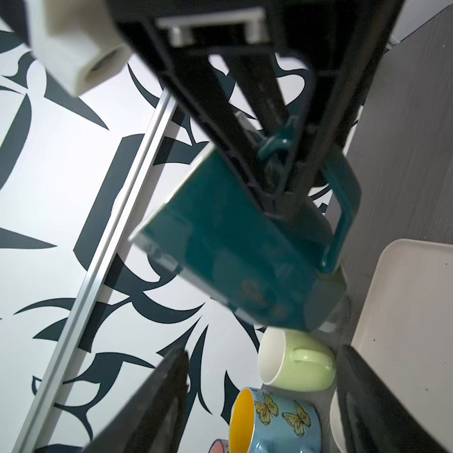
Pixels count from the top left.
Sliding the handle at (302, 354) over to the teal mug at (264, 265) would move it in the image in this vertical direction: up.
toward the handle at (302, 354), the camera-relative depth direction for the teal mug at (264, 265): farther
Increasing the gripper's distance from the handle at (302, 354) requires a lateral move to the left.
